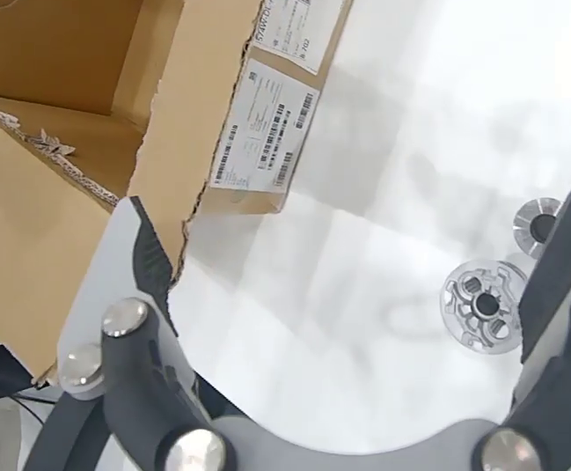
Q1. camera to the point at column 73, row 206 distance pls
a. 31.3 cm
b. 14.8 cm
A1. a. 31.3 cm

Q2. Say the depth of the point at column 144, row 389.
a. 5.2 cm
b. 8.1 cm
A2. b. 8.1 cm

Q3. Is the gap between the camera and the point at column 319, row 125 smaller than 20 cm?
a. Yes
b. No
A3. b. No

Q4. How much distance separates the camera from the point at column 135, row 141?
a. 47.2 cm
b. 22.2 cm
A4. a. 47.2 cm

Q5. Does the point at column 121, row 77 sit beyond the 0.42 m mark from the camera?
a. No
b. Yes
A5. b. Yes

